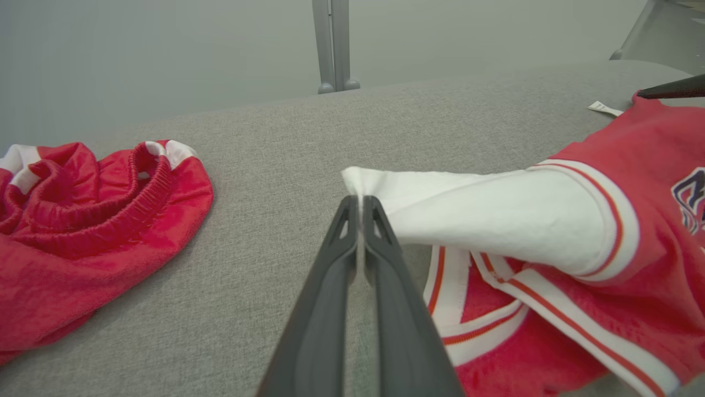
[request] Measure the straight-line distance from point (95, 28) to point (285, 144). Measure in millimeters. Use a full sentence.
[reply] The Euclidean distance from point (95, 28) to point (285, 144) measures 503 mm.
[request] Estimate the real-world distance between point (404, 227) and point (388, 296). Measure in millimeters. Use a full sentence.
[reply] The real-world distance between point (404, 227) and point (388, 296) is approximately 44 mm.
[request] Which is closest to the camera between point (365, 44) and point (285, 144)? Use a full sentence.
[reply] Of point (365, 44) and point (285, 144), the lower depth value goes to point (285, 144).
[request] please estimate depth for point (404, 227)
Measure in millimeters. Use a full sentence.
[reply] Looking through the camera, point (404, 227) is about 108 mm away.
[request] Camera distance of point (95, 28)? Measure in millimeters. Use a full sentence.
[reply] Point (95, 28) lies at roughly 454 mm from the camera.
